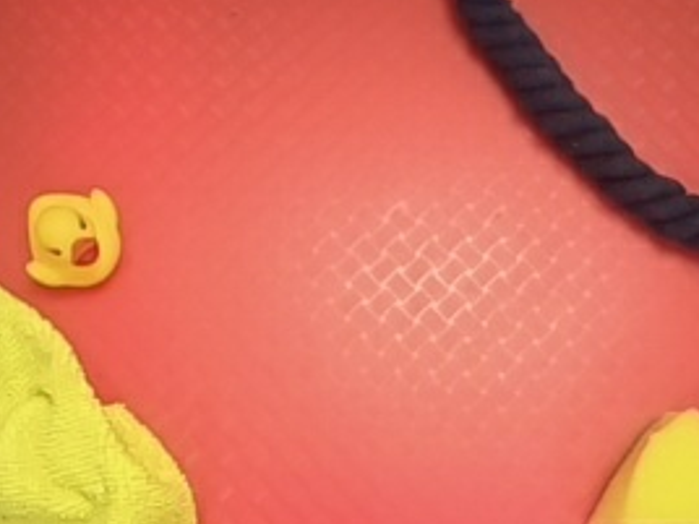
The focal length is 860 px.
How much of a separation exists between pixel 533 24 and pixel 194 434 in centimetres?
18.8

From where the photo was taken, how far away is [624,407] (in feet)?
0.933

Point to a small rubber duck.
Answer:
(74, 238)

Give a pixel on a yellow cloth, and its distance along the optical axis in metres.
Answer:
[24, 460], 0.259 metres

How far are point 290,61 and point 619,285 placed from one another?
0.458 feet

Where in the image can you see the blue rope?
[622, 175]

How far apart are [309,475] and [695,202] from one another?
0.519 ft

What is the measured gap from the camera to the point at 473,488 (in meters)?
0.279

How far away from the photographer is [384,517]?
0.277 metres

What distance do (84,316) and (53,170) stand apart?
0.054 m

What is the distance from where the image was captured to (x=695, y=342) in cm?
29.0

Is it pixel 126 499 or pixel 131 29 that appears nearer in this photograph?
pixel 126 499

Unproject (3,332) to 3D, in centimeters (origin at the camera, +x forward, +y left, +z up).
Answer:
(28.7, 11.5, -2.2)

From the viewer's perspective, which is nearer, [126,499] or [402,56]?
[126,499]

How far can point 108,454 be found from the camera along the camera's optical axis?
0.255 m

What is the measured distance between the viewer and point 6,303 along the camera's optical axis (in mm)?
290

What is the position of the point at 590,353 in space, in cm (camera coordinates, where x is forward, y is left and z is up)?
(29.0, -8.2, -3.0)

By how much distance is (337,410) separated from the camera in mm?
286

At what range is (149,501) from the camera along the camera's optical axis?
0.257 m
